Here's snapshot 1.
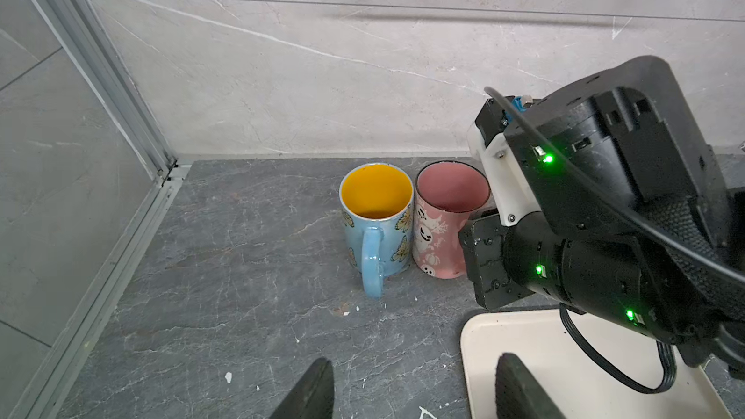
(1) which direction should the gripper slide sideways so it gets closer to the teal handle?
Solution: left
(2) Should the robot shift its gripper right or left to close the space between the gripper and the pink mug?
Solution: right
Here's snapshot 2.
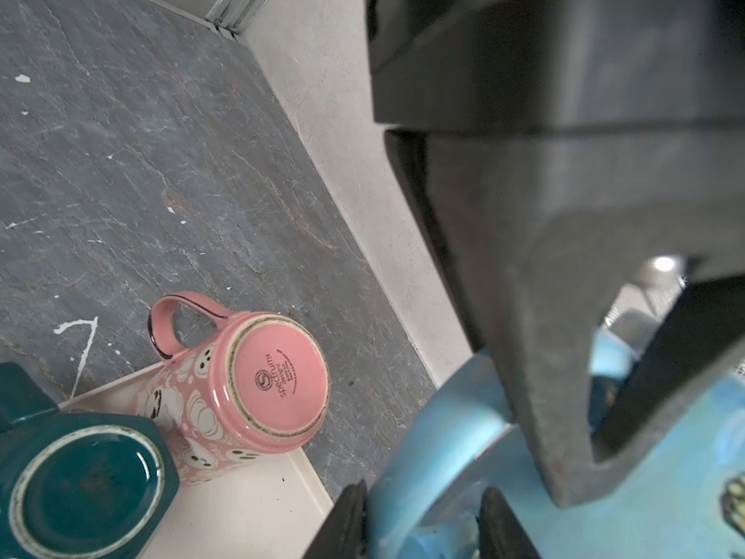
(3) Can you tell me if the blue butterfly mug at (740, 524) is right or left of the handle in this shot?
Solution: right
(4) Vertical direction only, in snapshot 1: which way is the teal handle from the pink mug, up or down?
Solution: down
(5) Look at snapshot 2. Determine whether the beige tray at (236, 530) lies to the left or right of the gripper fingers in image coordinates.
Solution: left
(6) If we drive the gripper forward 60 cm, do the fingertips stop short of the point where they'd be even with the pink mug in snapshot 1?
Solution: no
